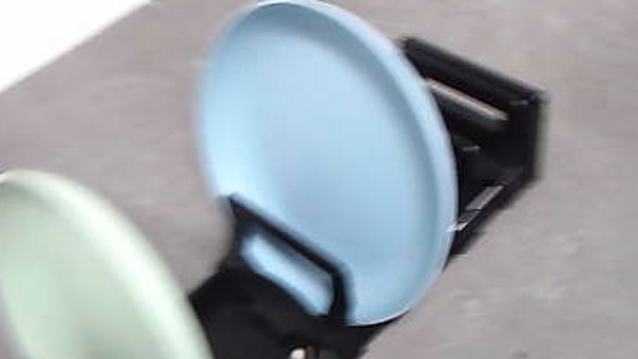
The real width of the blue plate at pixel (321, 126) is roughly 19.1 centimeters.
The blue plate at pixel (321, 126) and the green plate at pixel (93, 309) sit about 17.0 centimeters from each other.
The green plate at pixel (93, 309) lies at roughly 44.7 centimeters from the camera.
